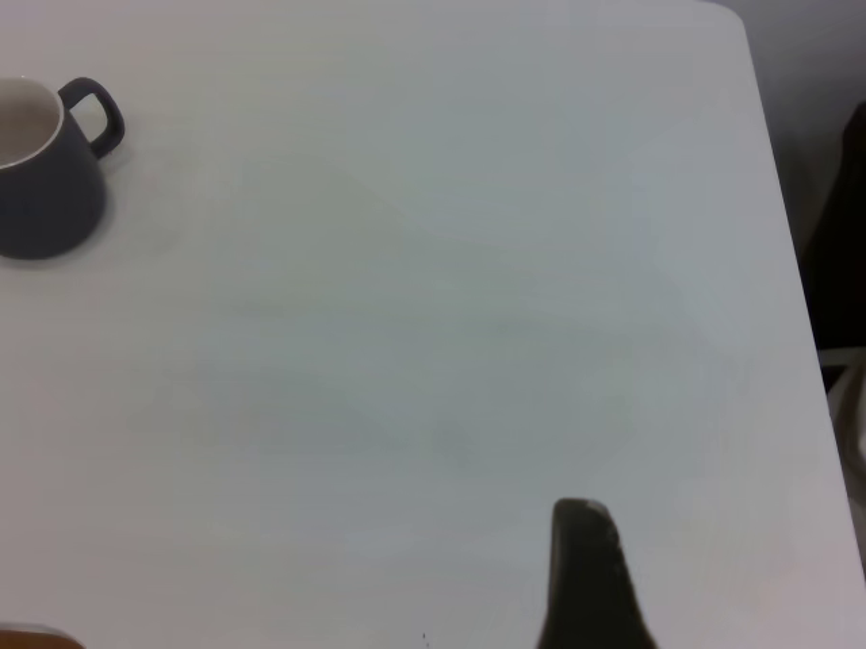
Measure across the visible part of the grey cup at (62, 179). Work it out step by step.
Actual size: about 10.6 cm
Edges: (62, 87), (62, 253)
Apparent size = 253 - 87 = 166 px
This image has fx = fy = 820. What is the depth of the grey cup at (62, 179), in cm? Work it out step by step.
Distance = focal length * actual size / apparent size = 820 * 10.6 / 166 = 52.4 cm
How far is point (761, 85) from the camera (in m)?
0.835
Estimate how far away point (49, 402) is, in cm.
49.1
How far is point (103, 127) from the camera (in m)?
0.587
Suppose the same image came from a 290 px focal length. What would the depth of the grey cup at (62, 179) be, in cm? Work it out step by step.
Distance = focal length * actual size / apparent size = 290 * 10.6 / 166 = 18.5 cm
